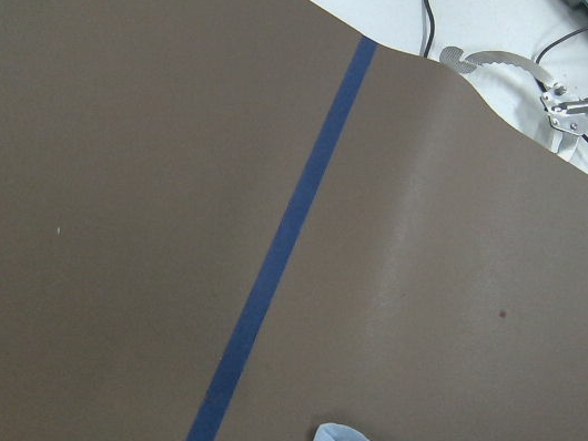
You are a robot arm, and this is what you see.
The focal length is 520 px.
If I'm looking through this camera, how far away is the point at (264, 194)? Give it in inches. ~9.5 in.
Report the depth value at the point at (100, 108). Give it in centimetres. ~23.0 cm.
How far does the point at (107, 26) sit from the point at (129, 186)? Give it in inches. ~3.2 in.
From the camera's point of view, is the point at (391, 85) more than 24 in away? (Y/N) N.
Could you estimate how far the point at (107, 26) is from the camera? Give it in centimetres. ~24.5 cm.
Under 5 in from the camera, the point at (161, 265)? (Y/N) N.
